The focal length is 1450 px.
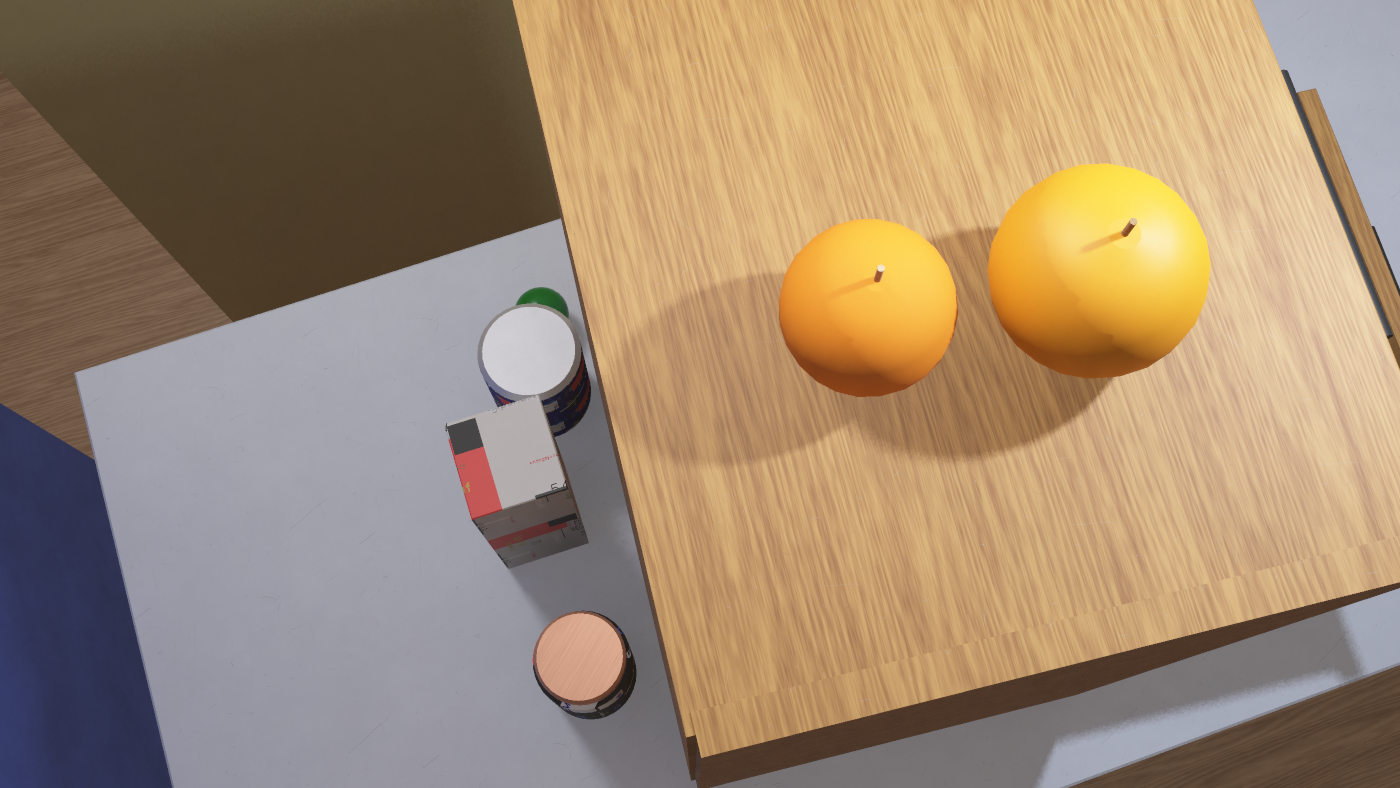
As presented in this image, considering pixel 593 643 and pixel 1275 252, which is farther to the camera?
pixel 593 643

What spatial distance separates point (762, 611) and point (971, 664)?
0.076 meters

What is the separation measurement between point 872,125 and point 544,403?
0.508 metres

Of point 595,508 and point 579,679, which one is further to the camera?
point 595,508

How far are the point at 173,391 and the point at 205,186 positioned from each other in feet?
1.534

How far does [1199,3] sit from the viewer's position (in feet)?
1.924

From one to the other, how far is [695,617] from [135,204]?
3.928ft

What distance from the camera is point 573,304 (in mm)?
1157

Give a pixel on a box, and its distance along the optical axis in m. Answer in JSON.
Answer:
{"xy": [516, 482], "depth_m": 0.923}

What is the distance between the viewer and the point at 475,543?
1102 mm

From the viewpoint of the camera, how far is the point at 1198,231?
19.50 inches

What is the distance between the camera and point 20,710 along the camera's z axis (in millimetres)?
1021

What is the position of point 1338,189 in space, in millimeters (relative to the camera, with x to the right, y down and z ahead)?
(390, -125, 886)

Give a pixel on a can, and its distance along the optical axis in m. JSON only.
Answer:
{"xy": [536, 363], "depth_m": 1.027}

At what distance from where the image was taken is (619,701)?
1020mm

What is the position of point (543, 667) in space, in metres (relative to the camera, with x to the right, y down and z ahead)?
(-0.103, 0.180, 0.958)

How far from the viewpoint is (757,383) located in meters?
0.541

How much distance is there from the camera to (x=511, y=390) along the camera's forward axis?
1.022 meters

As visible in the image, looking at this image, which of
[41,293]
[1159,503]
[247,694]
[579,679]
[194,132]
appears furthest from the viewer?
[41,293]
